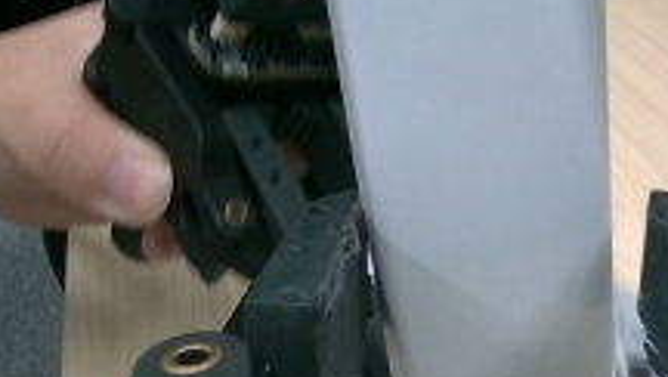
(1) From the camera's point of view, which is nearer: the surface at (462, 10) or the surface at (153, 84)?
[A] the surface at (462, 10)
[B] the surface at (153, 84)
Solution: A
(2) With the surface at (131, 134) as zero, what's the depth of the surface at (91, 344)?
[A] 2.6 cm
[B] 10.3 cm
[C] 6.5 cm
[D] 4.1 cm
Solution: B
(3) Is the distance from the camera to the surface at (255, 84) greater than the distance to the surface at (483, 304)?
[A] No
[B] Yes
Solution: B
(4) Work out how far the surface at (483, 180) is from the camera's viewpoint.
[A] 2.2 cm
[B] 7.6 cm
[C] 4.1 cm
Solution: B
(5) Any idea how far the surface at (153, 84) is from the surface at (462, 10)?
[A] 2.3 cm
[B] 22.6 cm
[C] 4.9 cm
[D] 10.6 cm
Solution: D
(6) how far the surface at (483, 304) from the surface at (483, 180)
Solution: 1.5 cm
(7) How far does the surface at (131, 134) sit from the surface at (91, 344)?
[A] 13.2 cm
[B] 36.8 cm
[C] 22.1 cm
[D] 61.2 cm
Solution: A
